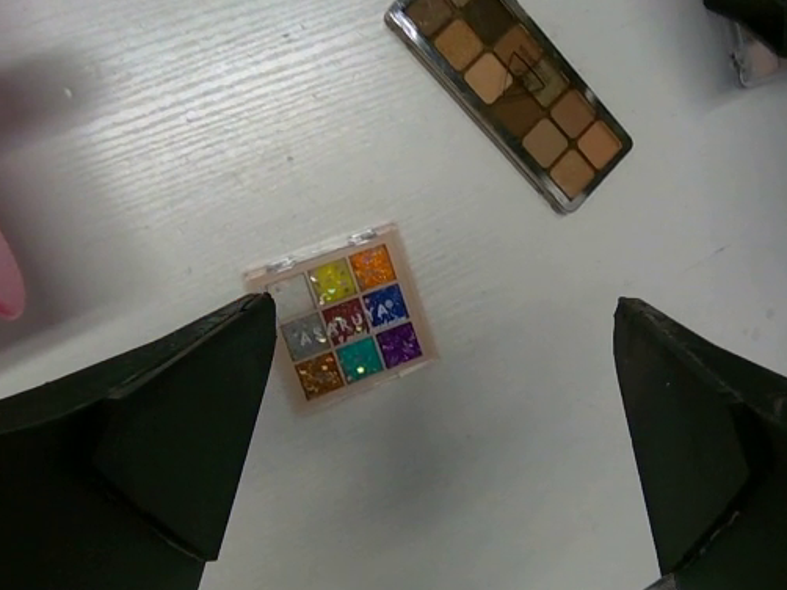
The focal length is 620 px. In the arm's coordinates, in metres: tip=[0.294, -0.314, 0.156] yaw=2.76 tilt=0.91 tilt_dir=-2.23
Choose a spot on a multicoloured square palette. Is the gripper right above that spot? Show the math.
Multicoloured square palette: pixel (342, 335)
Spot straight below the gripper: (353, 272)
Error right in the image ≈ -0.005 m
Error up in the image ≈ -0.029 m
Image right, in the arm's axes = (cos(yaw), sin(yaw)) = (cos(2.76), sin(2.76)) = (-0.928, 0.372)
Image up, in the arm's axes = (-sin(yaw), cos(yaw)) = (-0.372, -0.928)
Move = error right × image right + error up × image up = -0.005 × (-0.928, 0.372) + (-0.029) × (-0.372, -0.928) = (0.015, 0.025) m
Target = tip + move = (0.294, -0.314) + (0.015, 0.025) = (0.309, -0.289) m
Distance to move = √(0.015² + 0.025²) = 0.029 m
Lined up (within 0.02 m)? 0.029 ≥ 0.02, so no
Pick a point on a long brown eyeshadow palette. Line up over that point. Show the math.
Long brown eyeshadow palette: pixel (508, 74)
Spot straight below the gripper: (353, 272)
Error right in the image ≈ 0.075 m
Error up in the image ≈ 0.093 m
Image right, in the arm's axes = (cos(yaw), sin(yaw)) = (cos(2.76), sin(2.76)) = (-0.928, 0.372)
Image up, in the arm's axes = (-sin(yaw), cos(yaw)) = (-0.372, -0.928)
Move = error right × image right + error up × image up = 0.075 × (-0.928, 0.372) + 0.093 × (-0.372, -0.928) = (-0.104, -0.058) m
Target = tip + move = (0.294, -0.314) + (-0.104, -0.058) = (0.190, -0.372) m
Distance to move = √((-0.104)² + (-0.058)²) = 0.119 m
Lined up before moving (within 0.02 m)? 0.119 ≥ 0.02, so no
